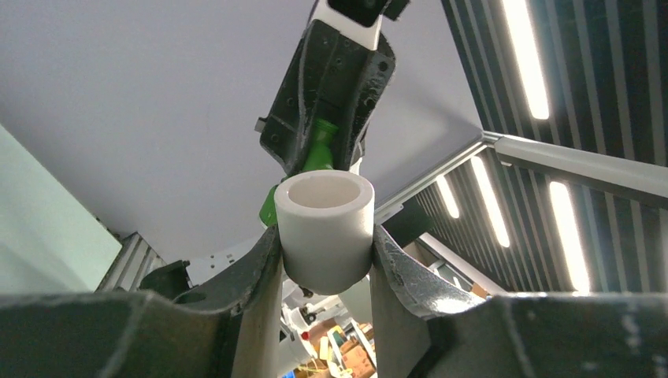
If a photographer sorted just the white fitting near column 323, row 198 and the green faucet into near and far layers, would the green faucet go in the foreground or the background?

the background

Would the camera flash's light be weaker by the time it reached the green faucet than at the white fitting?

yes

